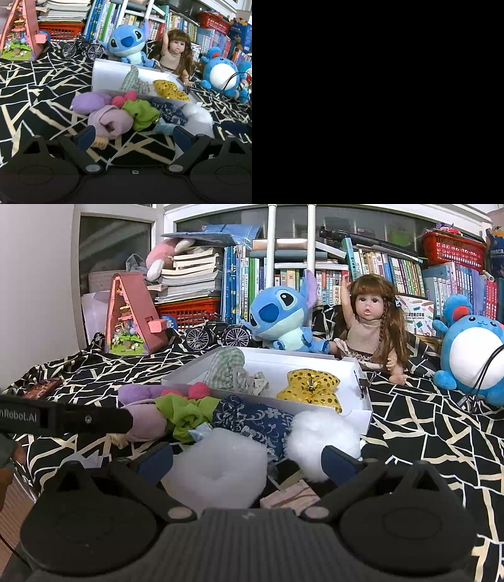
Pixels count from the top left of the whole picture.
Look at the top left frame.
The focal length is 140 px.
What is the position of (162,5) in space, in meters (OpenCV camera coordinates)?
(0.176, -0.482, 0.570)

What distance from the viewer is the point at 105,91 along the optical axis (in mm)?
279

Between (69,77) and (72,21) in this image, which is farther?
(72,21)

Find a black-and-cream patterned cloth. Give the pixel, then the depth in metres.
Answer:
(32,87), 0.273 metres

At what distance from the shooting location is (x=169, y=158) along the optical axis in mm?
210

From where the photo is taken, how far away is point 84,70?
43.0 centimetres

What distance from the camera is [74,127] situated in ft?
0.714

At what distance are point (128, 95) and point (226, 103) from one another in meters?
0.500

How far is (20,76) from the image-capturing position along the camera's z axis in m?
0.298

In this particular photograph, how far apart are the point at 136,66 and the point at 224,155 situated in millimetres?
466

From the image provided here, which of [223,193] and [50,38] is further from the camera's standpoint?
[50,38]

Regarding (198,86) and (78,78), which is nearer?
(78,78)

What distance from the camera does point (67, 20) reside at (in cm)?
44.7

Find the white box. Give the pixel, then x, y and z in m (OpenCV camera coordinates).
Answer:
(106, 72), at (-0.065, -0.093, 0.444)

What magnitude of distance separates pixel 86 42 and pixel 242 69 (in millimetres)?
802

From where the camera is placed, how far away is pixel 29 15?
329 millimetres

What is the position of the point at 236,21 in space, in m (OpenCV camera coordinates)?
(0.720, -0.525, 0.601)

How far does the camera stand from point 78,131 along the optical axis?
0.702ft

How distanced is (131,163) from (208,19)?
847 millimetres
